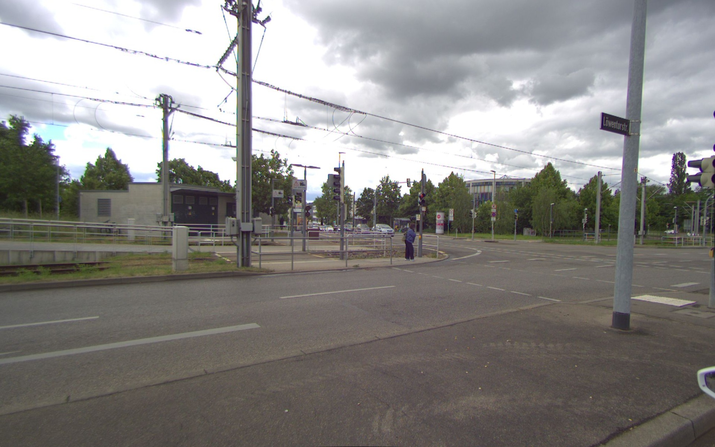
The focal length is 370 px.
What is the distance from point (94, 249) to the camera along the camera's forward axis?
45.4ft

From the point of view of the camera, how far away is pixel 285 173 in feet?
108

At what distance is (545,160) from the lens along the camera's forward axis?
220 feet

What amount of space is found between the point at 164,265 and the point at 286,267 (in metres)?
3.48

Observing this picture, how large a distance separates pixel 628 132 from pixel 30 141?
33.0m

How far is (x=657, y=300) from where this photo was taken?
291 inches

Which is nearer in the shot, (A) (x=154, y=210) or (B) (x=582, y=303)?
(B) (x=582, y=303)

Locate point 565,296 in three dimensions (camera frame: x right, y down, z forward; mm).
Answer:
(4293, 1418, 7660)

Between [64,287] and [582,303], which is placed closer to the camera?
[582,303]

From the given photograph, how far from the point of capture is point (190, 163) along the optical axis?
5142cm

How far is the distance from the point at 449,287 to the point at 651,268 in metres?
9.88

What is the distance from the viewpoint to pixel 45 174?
25.3 metres

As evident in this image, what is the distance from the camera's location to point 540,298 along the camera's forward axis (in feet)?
24.6

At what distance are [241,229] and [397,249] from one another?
10262 mm

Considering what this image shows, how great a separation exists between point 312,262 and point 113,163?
39.7 metres

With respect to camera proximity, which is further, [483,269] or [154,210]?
[154,210]

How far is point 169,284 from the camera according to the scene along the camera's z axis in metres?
8.32

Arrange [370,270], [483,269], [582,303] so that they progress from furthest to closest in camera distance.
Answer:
[483,269] → [370,270] → [582,303]

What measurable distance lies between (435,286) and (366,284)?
1639mm

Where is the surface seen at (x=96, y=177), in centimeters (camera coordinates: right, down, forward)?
(-2937, -520, 4078)

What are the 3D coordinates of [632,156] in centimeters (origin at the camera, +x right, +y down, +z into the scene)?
(382, -94, 513)

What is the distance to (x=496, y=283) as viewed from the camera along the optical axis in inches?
367

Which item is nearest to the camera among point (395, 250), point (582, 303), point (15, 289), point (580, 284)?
point (582, 303)
